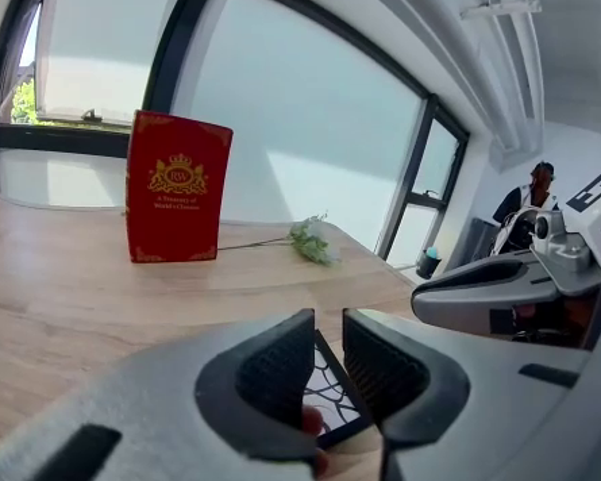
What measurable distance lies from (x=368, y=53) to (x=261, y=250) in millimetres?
1300

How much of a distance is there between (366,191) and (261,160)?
81.1 centimetres

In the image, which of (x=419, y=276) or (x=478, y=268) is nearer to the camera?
(x=478, y=268)

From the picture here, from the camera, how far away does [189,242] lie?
38.7cm

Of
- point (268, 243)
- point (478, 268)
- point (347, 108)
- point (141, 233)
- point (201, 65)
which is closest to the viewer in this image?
point (478, 268)

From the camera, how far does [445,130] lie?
1.472 meters

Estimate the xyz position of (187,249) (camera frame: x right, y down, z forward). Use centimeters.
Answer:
(-22.6, 2.2, 38.9)

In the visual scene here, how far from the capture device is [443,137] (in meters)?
1.512

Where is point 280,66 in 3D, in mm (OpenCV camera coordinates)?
(-126, -843, 790)

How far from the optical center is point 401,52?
2.623 ft

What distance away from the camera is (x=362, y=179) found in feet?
4.404

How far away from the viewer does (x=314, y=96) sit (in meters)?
0.932

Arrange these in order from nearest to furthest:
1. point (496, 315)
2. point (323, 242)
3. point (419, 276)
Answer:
1. point (496, 315)
2. point (323, 242)
3. point (419, 276)

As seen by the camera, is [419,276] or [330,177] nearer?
[330,177]

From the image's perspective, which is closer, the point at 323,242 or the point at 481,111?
the point at 323,242

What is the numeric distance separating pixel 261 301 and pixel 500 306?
333 millimetres

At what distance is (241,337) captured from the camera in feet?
0.271

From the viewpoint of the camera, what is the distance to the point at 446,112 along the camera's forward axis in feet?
4.289

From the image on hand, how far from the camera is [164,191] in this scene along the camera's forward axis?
324 millimetres

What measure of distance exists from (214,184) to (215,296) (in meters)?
0.200

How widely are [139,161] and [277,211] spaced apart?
0.918 m

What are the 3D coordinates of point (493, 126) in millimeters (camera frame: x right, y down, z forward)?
(2068, -1179, 1391)

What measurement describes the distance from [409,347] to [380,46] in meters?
1.479
